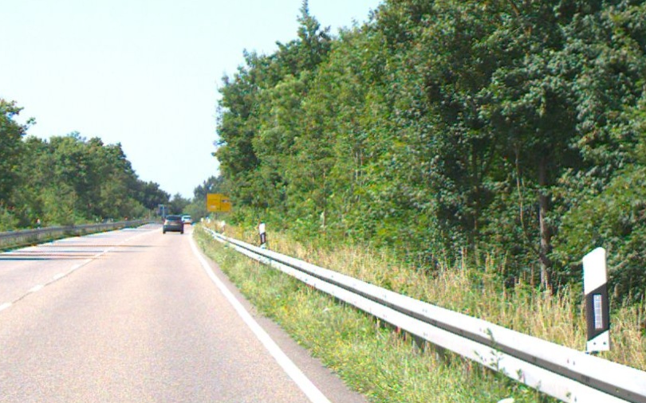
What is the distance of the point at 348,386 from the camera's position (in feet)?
80.1

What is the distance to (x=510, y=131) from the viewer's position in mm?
45943

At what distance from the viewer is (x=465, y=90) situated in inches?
1952

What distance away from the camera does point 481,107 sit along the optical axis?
164 ft

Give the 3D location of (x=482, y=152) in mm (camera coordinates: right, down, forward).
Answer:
(2874, -876, 49609)

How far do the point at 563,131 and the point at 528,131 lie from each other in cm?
195

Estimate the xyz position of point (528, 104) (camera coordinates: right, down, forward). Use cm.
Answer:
(324, -152, 4338)

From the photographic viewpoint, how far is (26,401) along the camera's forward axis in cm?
2222

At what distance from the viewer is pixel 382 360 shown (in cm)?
2375

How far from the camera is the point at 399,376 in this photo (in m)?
22.8

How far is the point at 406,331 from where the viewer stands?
2888 centimetres

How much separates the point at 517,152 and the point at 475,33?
696cm

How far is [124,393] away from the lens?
23.3 m

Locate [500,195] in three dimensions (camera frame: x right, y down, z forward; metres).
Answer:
(3.24, -0.10, 50.09)
